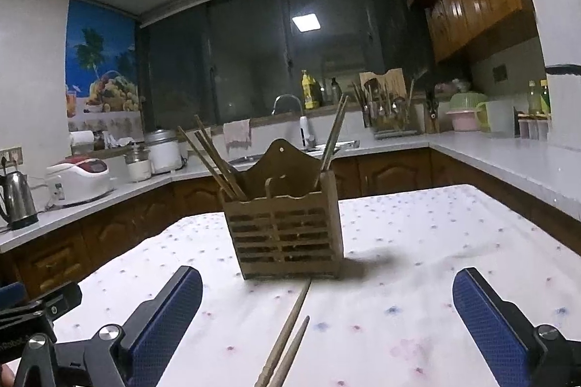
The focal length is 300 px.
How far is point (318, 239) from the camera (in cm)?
37.7
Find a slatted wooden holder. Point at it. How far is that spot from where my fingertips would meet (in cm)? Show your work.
Where the fingertips would meet: pixel (327, 264), depth: about 12.9 cm
Slatted wooden holder: pixel (282, 235), depth: about 38.4 cm
Forward = object depth - fingertip depth = 38.4 - 12.9 = 25.5 cm
Right of the fingertips: about -5.6 cm
Down from the fingertips: about 3.3 cm
Distance = sqrt(forward^2 + right^2 + down^2) = sqrt(25.5^2 + (-5.6)^2 + 3.3^2) = 26.3 cm
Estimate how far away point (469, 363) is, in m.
0.19
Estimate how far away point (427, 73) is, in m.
1.95
